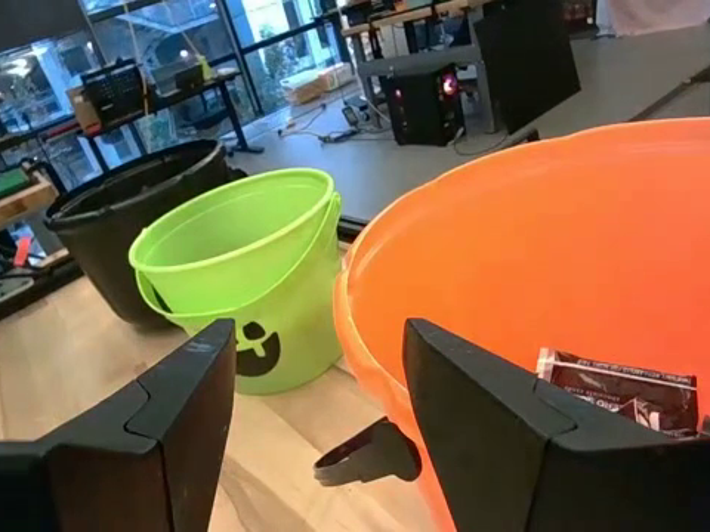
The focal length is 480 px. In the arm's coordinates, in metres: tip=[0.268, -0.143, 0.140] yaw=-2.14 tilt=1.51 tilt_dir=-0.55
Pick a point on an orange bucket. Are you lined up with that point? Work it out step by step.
Orange bucket: at (576, 246)
Where the gripper would land if lowered vertically: below the image
Gap right in the image ≈ 0.113 m
Gap up in the image ≈ 0.117 m
Image right, in the arm's axes = (cos(yaw), sin(yaw)) = (cos(-2.14), sin(-2.14)) = (-0.539, -0.842)
Image up, in the arm's axes = (-sin(yaw), cos(yaw)) = (0.842, -0.539)
Move = gap right * image right + gap up * image up = 0.113 * (-0.539, -0.842) + 0.117 * (0.842, -0.539) = (0.038, -0.158) m
Goal = tip + move = (0.268, -0.143) + (0.038, -0.158) = (0.306, -0.301) m
Length of the move = sqrt(0.038^2 + (-0.158)^2) = 0.163 m
Lined up (within 0.02 m)? 0.163 >= 0.02, so no
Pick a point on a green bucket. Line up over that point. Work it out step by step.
Green bucket: at (201, 271)
Where the gripper would land if lowered vertically: below the image
Gap right in the image ≈ -0.072 m
Gap up in the image ≈ 0.156 m
Image right, in the arm's axes = (cos(yaw), sin(yaw)) = (cos(-2.14), sin(-2.14)) = (-0.539, -0.842)
Image up, in the arm's axes = (-sin(yaw), cos(yaw)) = (0.842, -0.539)
Move = gap right * image right + gap up * image up = -0.072 * (-0.539, -0.842) + 0.156 * (0.842, -0.539) = (0.170, -0.023) m
Goal = tip + move = (0.268, -0.143) + (0.170, -0.023) = (0.438, -0.166) m
Length of the move = sqrt(0.170^2 + (-0.023)^2) = 0.172 m
Lined up to begin with (within 0.02 m)? 0.172 >= 0.02, so no
